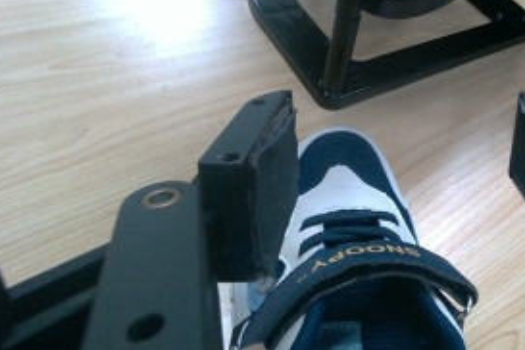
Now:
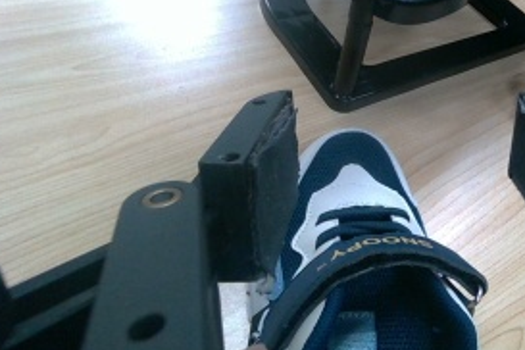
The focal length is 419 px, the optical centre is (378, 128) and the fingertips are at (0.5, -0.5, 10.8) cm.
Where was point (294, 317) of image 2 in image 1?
[272, 332]
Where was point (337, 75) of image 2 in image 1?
[326, 72]
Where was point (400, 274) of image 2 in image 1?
[386, 284]
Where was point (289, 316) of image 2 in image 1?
[267, 331]
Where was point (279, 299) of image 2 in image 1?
[259, 310]
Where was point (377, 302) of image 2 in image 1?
[364, 312]
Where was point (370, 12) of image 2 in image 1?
[357, 6]
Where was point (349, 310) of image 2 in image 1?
[333, 321]
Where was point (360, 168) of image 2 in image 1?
[348, 169]
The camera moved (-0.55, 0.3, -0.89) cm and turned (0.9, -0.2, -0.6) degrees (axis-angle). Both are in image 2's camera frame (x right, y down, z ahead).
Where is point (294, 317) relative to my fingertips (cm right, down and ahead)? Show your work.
Same point in image 1: (272, 332)
Lens distortion: small
With the camera's turn undone = (272, 332) rotated by (-0.9, 0.2, 0.6) degrees = (271, 339)
Parallax in x = 271 - 294 = -23 px
Pixels from centre = 271 - 378 = -107 px
Depth = (focal length * move right - pixels from centre * move ahead) / parallax = (419 * (-0.55) - (-107) * (-0.89)) / (-23) = (-230.45 - 95.23) / (-23) = -325.68 / (-23) = 14.2 cm
Right of the camera = (x - centre x) * depth / focal length = (294 - 378) * 14.2 / 419 = -2.8 cm
Down from the camera = (y - centre y) * depth / focal length = (317 - 128) * 14.2 / 419 = 6.4 cm
Offset = (right, down, depth) - fingertips = (-2.8, 6.4, 14.2) - (0.5, -0.5, 10.8) = (-3.3, 6.9, 3.4) cm
Would closing now pinch that exact spot? no
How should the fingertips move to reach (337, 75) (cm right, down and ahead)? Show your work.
Same point in image 1: (326, 72)
Lens distortion: small
With the camera's turn undone = (326, 72) rotated by (-0.9, 0.2, 0.6) degrees = (328, 78)
Parallax in x = 328 - 337 = -9 px, too small to triangulate
Depth ≈ 30.4 cm
Right of the camera = (x - centre x) * depth / focal length = (337 - 378) * 30.4 / 419 = -3.0 cm
Down from the camera = (y - centre y) * depth / focal length = (75 - 128) * 30.4 / 419 = -3.8 cm
Offset = (right, down, depth) - fingertips = (-3.0, -3.8, 30.4) - (0.5, -0.5, 10.8) = (-3.5, -3.3, 19.6) cm
Would closing now pinch that exact spot? no
